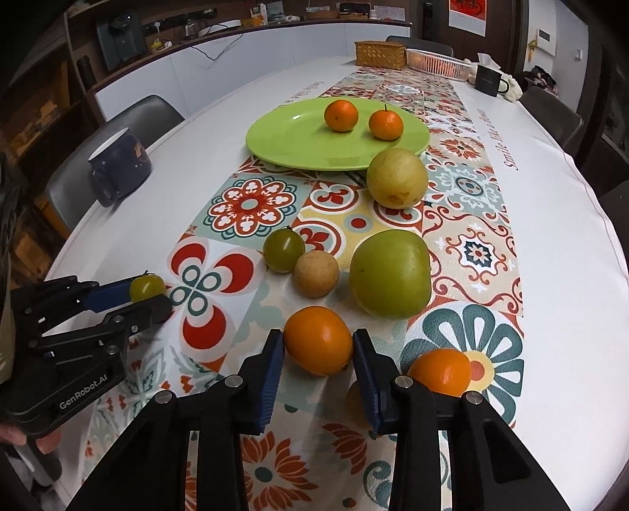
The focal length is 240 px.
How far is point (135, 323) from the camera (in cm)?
11.4
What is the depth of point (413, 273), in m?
0.109
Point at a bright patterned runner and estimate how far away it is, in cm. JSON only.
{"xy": [313, 458], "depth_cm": 10.1}
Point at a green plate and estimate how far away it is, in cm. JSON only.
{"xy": [293, 135], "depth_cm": 26.9}
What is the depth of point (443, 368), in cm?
9.7
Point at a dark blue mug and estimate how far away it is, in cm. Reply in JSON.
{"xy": [121, 169], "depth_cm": 22.9}
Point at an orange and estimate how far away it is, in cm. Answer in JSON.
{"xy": [317, 337], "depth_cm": 10.7}
